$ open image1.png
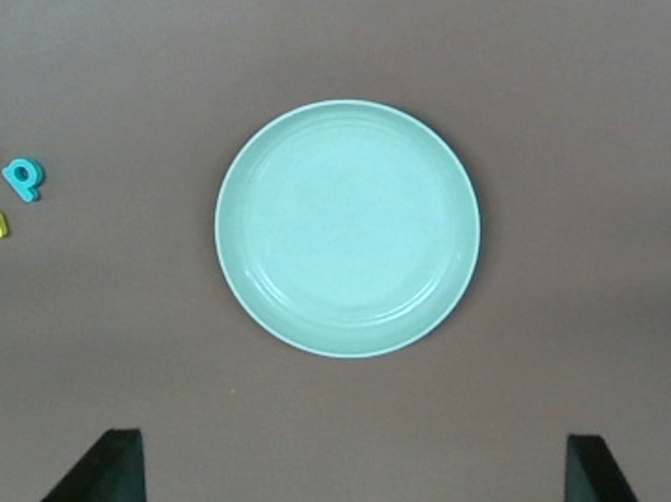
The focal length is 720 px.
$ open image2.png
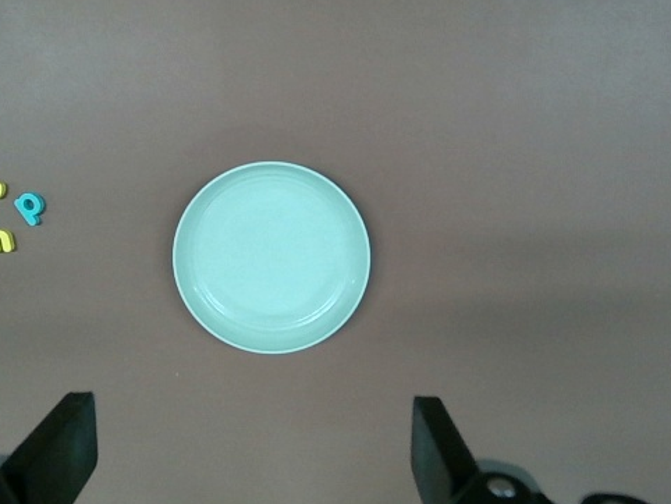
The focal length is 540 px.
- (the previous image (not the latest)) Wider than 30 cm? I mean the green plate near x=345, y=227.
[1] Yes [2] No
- 2
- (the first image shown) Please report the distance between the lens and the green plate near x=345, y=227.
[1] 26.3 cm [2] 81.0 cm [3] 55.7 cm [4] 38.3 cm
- 3
